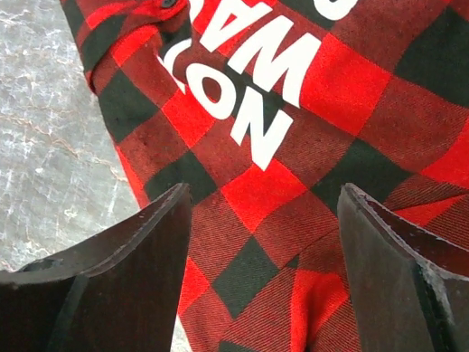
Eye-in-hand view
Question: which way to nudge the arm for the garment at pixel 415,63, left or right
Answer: right

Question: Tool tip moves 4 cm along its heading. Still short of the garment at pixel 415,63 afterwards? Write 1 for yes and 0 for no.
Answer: 1

